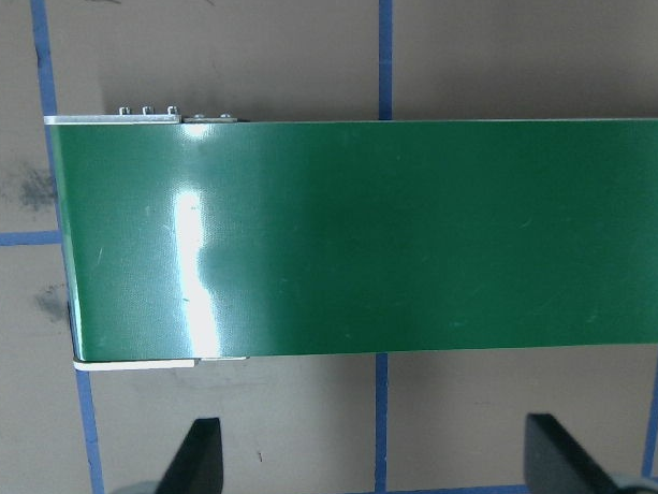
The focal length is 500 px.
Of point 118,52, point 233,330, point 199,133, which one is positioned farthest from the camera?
point 118,52

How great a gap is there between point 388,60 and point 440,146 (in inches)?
3.72

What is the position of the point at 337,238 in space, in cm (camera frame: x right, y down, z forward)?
(0.6, -0.5, 31.8)

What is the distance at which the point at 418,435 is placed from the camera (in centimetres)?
42.6

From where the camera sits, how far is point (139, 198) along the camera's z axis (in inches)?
12.10

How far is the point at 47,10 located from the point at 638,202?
1.381 feet

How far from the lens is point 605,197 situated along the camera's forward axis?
1.052 ft

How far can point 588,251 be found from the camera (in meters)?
0.327

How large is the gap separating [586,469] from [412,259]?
21.4 cm

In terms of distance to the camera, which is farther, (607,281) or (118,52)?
(118,52)

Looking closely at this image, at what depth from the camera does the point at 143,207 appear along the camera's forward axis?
30.9 centimetres

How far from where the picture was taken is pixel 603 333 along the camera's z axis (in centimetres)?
33.6

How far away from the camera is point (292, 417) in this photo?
0.417 metres

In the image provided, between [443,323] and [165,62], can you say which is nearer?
[443,323]

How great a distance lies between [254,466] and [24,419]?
193mm

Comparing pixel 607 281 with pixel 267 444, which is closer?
pixel 607 281

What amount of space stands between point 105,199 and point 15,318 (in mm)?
160

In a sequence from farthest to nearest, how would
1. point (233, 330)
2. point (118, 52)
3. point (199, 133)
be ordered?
1. point (118, 52)
2. point (233, 330)
3. point (199, 133)

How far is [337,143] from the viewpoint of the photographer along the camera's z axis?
30.5cm

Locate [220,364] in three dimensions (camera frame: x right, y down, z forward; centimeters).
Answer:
(-8.8, 9.6, 40.4)

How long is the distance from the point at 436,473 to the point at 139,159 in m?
0.353

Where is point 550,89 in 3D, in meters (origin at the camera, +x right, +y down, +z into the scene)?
(0.166, -0.118, 0.372)

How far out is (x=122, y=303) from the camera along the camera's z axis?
0.319 meters
